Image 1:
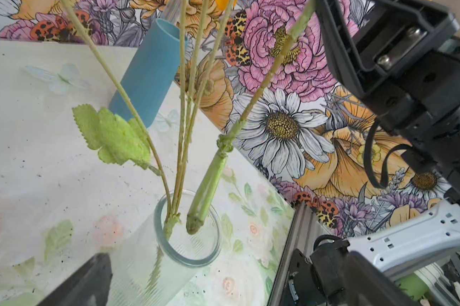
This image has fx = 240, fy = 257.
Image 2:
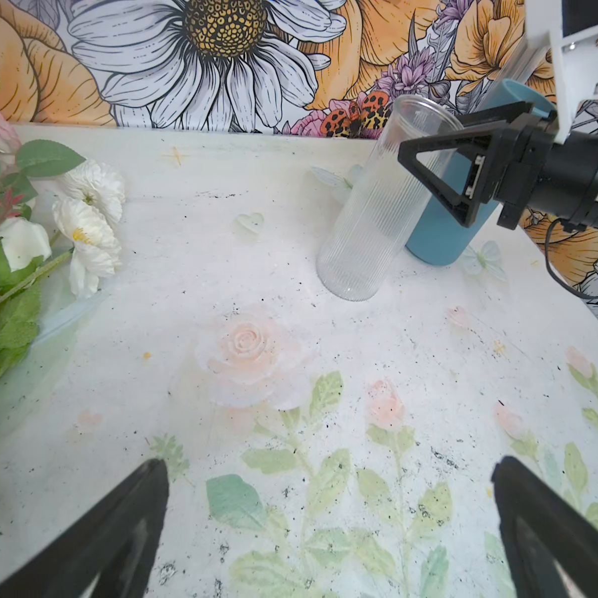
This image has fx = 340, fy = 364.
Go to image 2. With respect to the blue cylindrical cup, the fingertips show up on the left side of the frame.
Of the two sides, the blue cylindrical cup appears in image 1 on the left.
